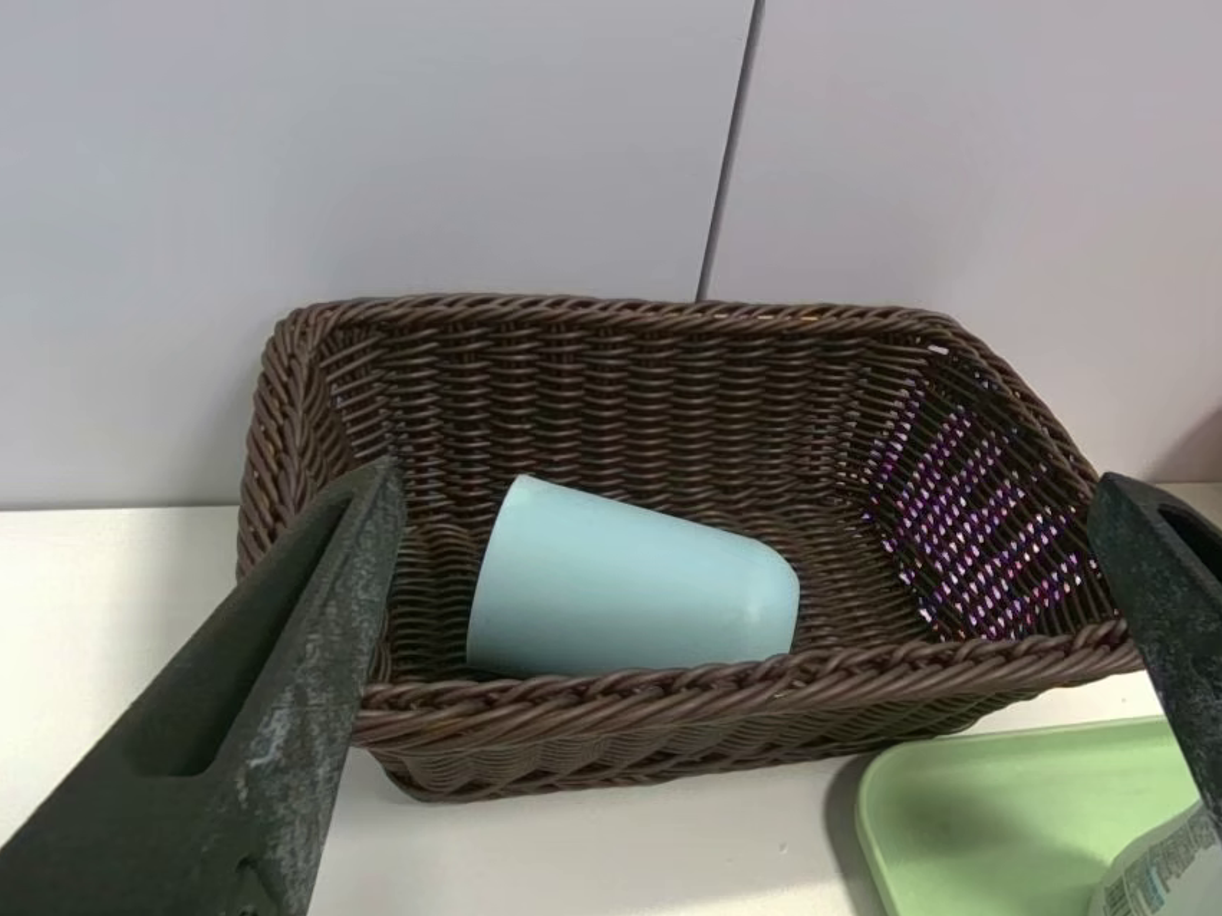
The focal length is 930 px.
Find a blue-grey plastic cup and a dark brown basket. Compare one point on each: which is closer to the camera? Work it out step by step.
Blue-grey plastic cup: at (619, 586), depth ≈ 30.0 cm
Dark brown basket: at (829, 428), depth ≈ 43.7 cm
Depths: 30.0 < 43.7
Closer to the camera: blue-grey plastic cup
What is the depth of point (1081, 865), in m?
0.338
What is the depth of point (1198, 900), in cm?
27.4
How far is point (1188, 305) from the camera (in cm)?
45.3
